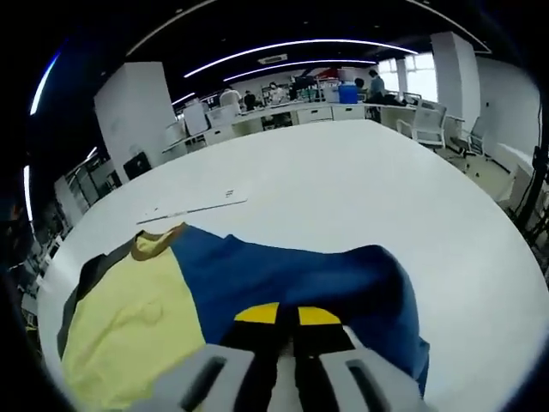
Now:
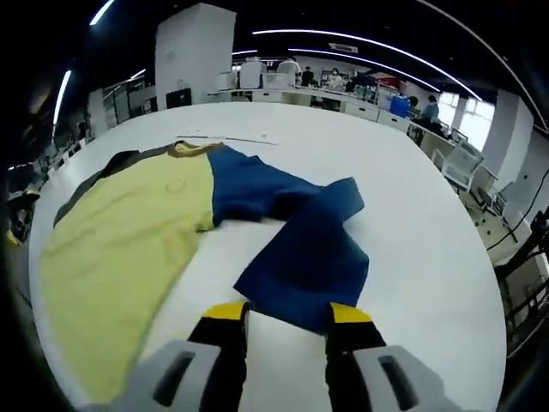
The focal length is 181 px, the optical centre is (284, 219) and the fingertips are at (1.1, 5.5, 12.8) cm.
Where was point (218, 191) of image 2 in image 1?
[203, 311]
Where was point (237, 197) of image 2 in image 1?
[232, 313]
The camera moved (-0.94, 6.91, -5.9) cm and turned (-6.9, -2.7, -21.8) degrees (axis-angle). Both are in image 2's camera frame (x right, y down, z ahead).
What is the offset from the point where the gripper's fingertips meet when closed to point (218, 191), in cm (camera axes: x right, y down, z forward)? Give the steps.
Same point in image 1: (203, 311)
Lens distortion: too large to triangulate
Estimated depth ≈ 20.7 cm
Right of the camera ≈ -8.0 cm
Down from the camera ≈ -3.4 cm
Offset = (right, down, depth) - fingertips = (-8.0, -3.4, 20.7) - (1.1, 5.5, 12.8) = (-9.1, -8.9, 7.9) cm
Would the fingertips close on that exact spot? no
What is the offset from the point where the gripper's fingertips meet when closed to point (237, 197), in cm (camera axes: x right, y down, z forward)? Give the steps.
Same point in image 1: (232, 313)
Lens distortion: too large to triangulate
Estimated depth ≈ 19.8 cm
Right of the camera ≈ -5.3 cm
Down from the camera ≈ -2.5 cm
Offset = (right, down, depth) - fingertips = (-5.3, -2.5, 19.8) - (1.1, 5.5, 12.8) = (-6.4, -8.0, 7.0) cm
Would the fingertips close on that exact spot? no
